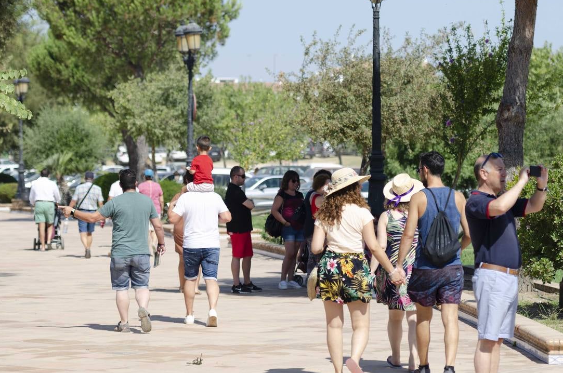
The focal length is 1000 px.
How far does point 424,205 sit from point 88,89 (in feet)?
138

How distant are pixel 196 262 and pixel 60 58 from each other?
126ft

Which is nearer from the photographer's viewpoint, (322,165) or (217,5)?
(217,5)

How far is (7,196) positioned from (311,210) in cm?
3572

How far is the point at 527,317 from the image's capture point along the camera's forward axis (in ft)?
34.6

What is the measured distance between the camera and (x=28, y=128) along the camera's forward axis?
1996 inches

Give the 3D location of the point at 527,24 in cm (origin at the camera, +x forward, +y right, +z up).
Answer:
(1312, 321, 212)

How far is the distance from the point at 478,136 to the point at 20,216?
74.8 feet

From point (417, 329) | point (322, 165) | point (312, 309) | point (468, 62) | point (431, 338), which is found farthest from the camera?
point (322, 165)

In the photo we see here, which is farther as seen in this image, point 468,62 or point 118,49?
point 118,49

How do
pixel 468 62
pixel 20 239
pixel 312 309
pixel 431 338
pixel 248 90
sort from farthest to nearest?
pixel 248 90
pixel 20 239
pixel 468 62
pixel 312 309
pixel 431 338

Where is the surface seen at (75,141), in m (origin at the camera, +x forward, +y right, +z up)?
(46.96, -9.70, 2.11)

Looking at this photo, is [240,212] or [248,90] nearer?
[240,212]

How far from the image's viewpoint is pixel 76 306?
515 inches

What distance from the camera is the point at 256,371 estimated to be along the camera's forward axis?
825cm

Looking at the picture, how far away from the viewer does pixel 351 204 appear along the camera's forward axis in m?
7.66

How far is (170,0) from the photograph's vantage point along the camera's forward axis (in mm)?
42461

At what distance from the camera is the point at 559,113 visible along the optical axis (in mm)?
40118

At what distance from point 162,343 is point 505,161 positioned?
566 centimetres

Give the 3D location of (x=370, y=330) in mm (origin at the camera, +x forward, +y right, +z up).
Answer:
(10637, 948, -1538)

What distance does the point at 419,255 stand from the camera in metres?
7.65

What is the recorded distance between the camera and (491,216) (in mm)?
6521

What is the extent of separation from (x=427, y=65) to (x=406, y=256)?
16480 mm
